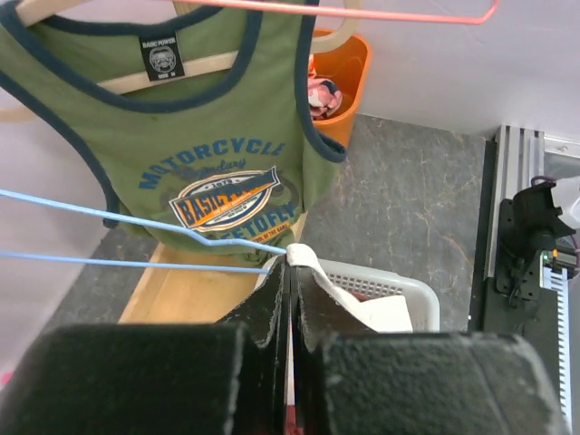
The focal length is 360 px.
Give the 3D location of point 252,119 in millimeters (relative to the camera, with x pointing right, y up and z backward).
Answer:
(-55, 129, -459)

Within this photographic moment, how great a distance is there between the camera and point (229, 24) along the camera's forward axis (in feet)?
1.199

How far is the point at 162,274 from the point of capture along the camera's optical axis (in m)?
0.649

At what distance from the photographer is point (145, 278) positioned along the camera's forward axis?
2.011ft

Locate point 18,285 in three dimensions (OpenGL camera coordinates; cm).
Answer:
(-46.0, -11.0, -58.4)

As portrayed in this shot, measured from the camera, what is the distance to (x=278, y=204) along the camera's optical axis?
2.019 ft

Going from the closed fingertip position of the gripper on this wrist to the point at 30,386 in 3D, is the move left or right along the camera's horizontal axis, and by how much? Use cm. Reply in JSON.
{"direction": "left", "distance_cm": 2.2}

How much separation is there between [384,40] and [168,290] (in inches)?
25.65

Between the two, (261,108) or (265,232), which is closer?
(261,108)

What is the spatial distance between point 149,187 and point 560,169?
0.798 metres

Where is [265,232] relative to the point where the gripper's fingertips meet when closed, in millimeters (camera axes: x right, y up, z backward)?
(-48, -5, -457)

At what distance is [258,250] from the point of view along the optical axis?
0.599 meters

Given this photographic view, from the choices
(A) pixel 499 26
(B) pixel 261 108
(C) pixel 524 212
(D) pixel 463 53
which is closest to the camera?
(B) pixel 261 108

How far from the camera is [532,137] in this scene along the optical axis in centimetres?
77.5

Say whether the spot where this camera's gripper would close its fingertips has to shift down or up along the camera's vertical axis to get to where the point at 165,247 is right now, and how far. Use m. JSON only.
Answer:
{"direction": "down", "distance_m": 0.034}

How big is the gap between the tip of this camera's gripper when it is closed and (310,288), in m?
0.046

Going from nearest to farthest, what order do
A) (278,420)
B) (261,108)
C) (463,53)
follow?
(278,420) → (261,108) → (463,53)

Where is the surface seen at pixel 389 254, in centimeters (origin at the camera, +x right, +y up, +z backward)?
(17.5, -6.6, -66.1)

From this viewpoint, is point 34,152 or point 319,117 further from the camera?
point 319,117

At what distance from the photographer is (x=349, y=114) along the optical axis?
621mm

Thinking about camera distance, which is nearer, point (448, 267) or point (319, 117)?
point (448, 267)

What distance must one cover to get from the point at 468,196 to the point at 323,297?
0.710 m

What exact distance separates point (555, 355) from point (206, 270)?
0.597 meters

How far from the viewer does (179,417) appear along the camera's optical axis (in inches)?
1.17

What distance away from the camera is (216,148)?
48.7 cm

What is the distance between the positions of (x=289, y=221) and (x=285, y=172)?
0.284 feet

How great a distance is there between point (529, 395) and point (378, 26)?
79.7 centimetres
